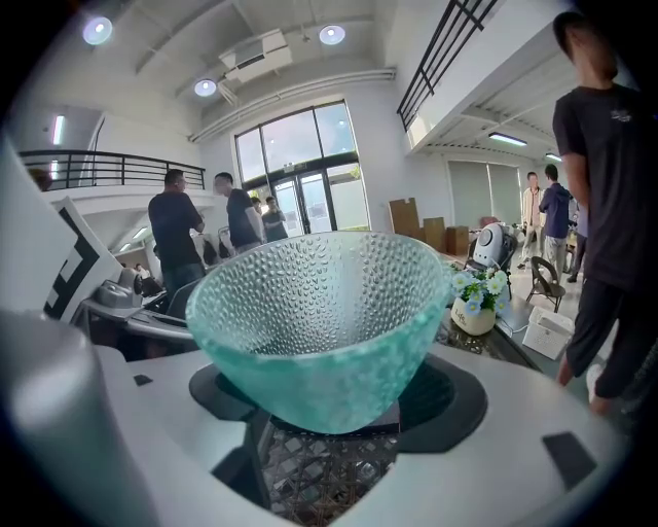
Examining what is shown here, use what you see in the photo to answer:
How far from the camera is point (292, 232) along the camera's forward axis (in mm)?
4182

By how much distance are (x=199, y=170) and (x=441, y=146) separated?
6.803 metres

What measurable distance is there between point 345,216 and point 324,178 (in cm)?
116.0

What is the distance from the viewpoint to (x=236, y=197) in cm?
138.6

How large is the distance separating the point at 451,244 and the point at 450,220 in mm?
695

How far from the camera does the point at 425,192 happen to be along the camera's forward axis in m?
3.315

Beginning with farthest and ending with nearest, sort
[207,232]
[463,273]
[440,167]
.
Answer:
[207,232]
[440,167]
[463,273]

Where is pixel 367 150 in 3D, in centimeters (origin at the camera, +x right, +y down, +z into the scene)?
(90.9, -276.3, 329.1)

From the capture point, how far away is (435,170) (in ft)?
10.292

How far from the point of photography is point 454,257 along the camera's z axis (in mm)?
2804

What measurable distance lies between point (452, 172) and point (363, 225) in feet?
9.345

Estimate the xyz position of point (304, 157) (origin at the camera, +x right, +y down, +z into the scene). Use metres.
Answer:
(-0.674, -2.757, 3.603)

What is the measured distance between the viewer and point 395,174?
10.929ft

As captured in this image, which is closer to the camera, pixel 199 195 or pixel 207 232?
pixel 199 195

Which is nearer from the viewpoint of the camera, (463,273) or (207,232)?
(463,273)

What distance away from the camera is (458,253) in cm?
307.3

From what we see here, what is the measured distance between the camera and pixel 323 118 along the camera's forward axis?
3271 mm

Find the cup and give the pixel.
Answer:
(318, 329)
